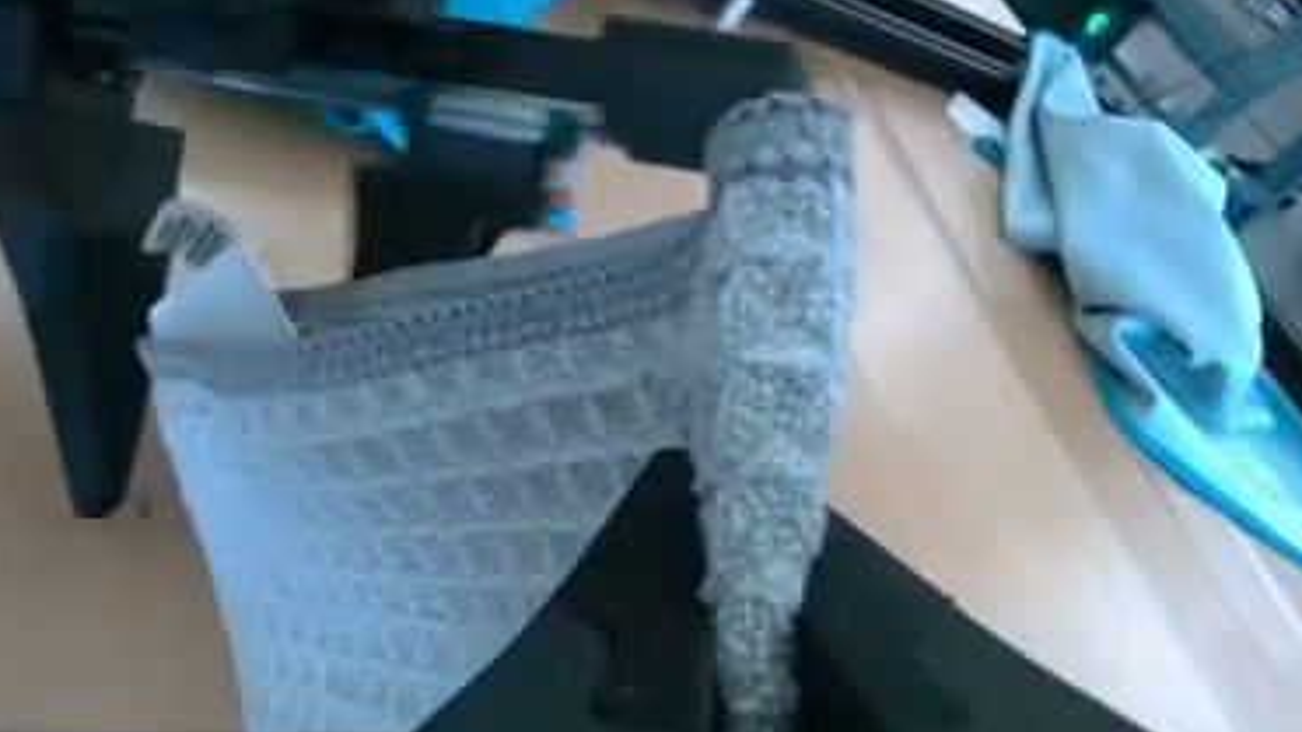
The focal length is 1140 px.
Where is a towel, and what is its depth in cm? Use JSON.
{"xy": [1114, 197], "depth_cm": 51.2}
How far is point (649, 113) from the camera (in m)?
0.167
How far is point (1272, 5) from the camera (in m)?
3.141
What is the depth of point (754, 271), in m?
0.092
